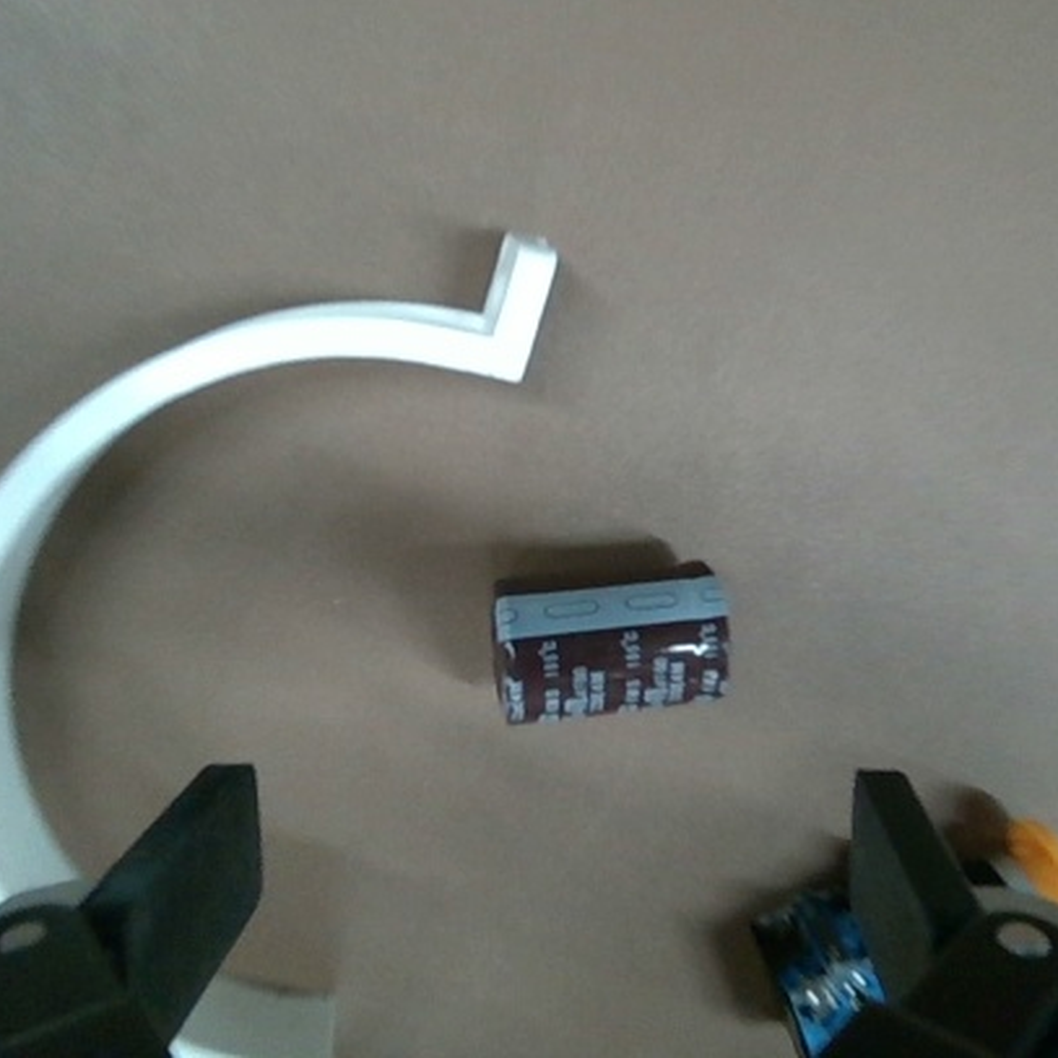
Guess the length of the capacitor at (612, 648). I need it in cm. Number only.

4.8

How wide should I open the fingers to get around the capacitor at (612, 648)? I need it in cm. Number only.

2.6

